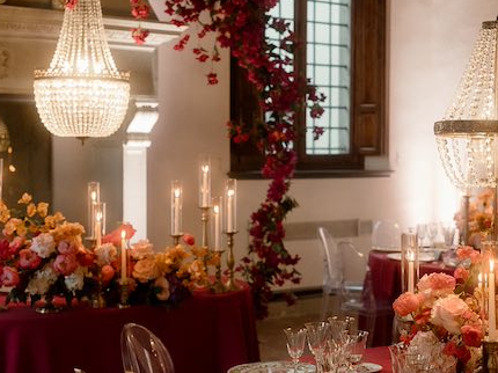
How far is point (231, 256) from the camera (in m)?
5.688
